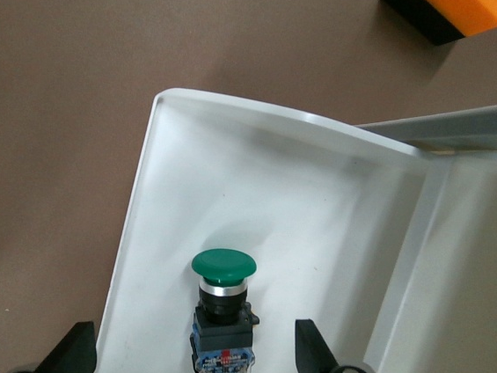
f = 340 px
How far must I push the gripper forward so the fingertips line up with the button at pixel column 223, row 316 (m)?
0.031
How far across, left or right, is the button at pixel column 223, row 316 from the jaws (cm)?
1.5 to the right
